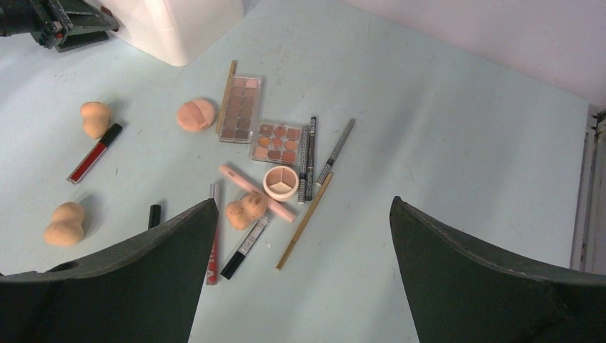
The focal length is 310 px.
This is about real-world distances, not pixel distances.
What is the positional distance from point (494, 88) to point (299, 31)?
14.81 inches

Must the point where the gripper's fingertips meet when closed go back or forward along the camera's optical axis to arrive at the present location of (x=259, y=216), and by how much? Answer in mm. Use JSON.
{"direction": "forward", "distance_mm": 243}

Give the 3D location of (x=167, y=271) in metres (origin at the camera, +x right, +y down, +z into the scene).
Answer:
(-0.043, 0.031, 0.096)

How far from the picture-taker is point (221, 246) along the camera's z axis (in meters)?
0.39

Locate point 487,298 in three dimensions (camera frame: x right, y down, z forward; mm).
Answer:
(42, 29, 70)

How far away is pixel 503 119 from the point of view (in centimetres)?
52.0

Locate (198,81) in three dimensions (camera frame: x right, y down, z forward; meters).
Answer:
(-0.182, -0.154, 0.521)

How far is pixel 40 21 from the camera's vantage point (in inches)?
17.02

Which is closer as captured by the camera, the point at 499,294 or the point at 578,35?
the point at 499,294

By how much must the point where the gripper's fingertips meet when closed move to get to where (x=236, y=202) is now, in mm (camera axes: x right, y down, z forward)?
(-87, 22, 243)

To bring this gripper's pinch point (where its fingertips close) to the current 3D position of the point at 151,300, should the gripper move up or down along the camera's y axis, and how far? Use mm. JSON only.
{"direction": "down", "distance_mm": 19}

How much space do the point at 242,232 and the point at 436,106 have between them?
0.38 m

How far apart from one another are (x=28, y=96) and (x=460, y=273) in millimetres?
648

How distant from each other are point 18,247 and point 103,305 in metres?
0.45

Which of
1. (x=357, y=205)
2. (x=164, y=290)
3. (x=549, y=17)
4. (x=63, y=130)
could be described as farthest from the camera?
(x=549, y=17)

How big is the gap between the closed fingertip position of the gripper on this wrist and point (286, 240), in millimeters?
265

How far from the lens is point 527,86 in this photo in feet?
1.83

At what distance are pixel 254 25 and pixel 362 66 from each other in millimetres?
225

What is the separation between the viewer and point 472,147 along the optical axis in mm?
490

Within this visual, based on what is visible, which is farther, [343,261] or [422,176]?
[422,176]

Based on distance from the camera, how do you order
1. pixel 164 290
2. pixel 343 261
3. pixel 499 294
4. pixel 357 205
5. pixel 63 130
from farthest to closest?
pixel 63 130 > pixel 357 205 > pixel 343 261 > pixel 164 290 > pixel 499 294

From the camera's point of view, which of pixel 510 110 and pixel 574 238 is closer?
pixel 574 238

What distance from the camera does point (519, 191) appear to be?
458 millimetres

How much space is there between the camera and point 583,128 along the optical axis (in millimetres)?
521

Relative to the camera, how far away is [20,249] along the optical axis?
0.38m

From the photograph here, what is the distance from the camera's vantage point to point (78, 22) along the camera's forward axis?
453 millimetres

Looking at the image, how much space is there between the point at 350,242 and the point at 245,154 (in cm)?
19.8
